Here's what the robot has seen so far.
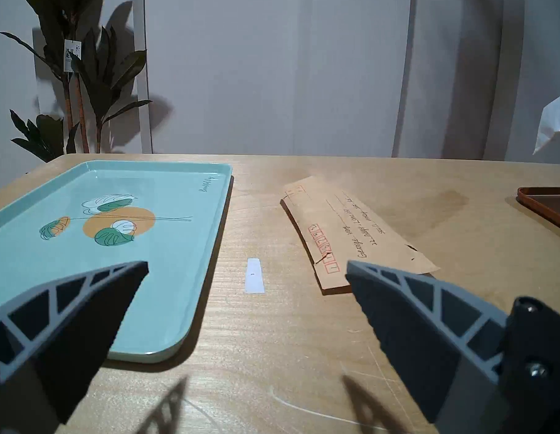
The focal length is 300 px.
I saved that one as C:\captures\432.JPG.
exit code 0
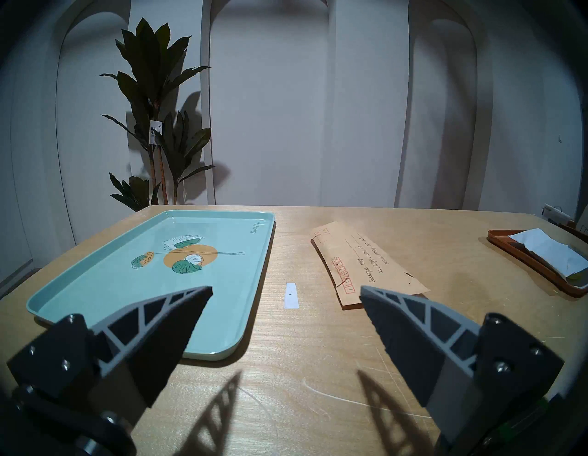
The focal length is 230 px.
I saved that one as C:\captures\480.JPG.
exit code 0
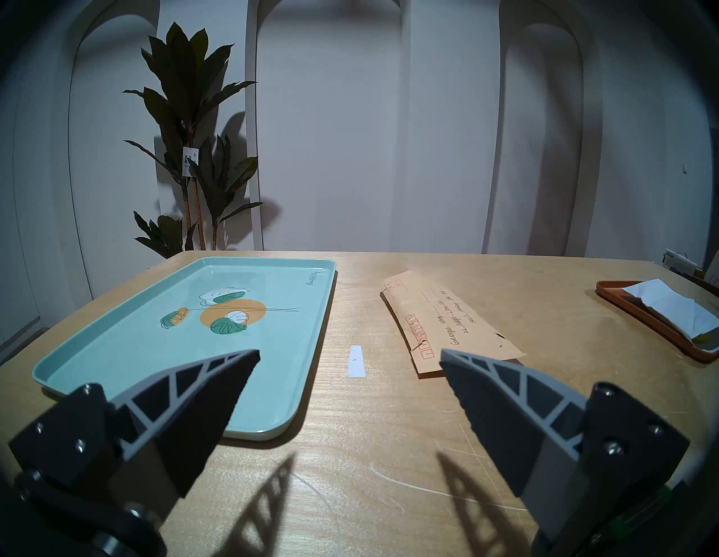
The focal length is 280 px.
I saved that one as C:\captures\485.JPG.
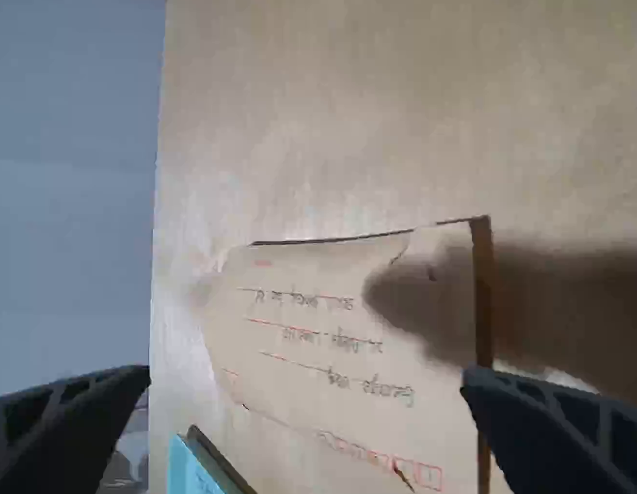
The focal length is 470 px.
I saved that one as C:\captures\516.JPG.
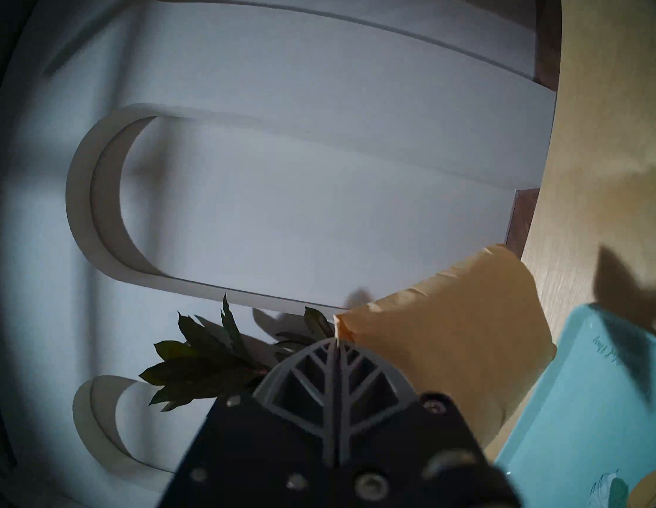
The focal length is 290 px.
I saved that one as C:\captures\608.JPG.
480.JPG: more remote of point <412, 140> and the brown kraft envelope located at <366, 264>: Point <412, 140>
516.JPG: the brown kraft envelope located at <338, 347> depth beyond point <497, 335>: 32 mm
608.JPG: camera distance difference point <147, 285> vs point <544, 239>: 954 mm
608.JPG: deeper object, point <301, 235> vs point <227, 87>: Point <301, 235>
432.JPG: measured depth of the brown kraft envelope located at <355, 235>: 269 mm
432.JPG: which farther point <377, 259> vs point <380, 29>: Point <380, 29>
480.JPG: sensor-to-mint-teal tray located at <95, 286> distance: 229 mm
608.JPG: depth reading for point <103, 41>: 1087 mm
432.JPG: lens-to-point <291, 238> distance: 300 mm
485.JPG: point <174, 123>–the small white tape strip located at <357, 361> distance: 1313 mm
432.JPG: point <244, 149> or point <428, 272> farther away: Point <244, 149>
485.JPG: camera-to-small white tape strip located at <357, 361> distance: 239 mm
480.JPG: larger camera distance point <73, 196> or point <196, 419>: Point <73, 196>
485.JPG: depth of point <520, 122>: 1517 mm
